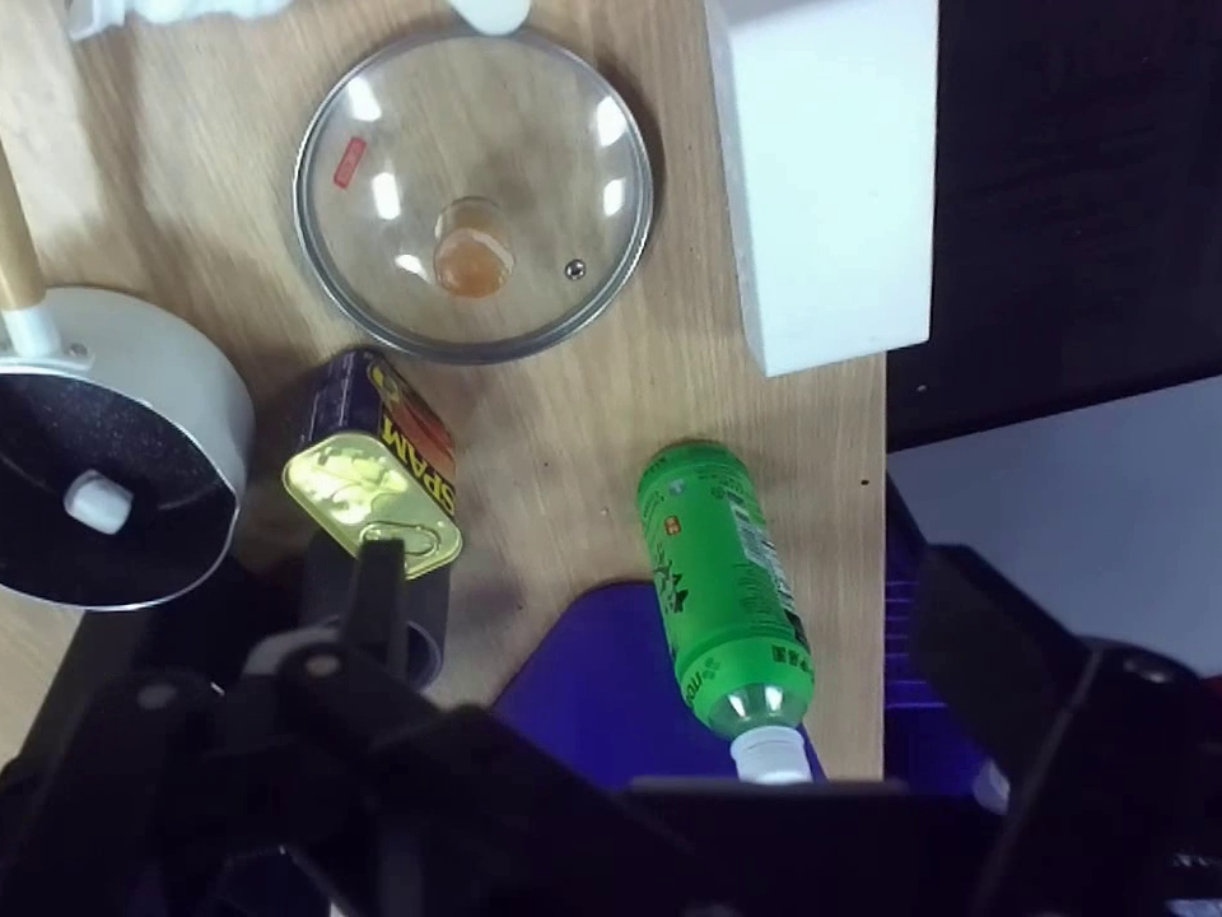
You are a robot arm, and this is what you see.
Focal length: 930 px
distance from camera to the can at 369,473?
Close to 0.441 m.

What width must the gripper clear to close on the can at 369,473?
The can at 369,473: about 0.105 m.

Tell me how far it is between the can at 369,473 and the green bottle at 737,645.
The distance is about 0.188 m.

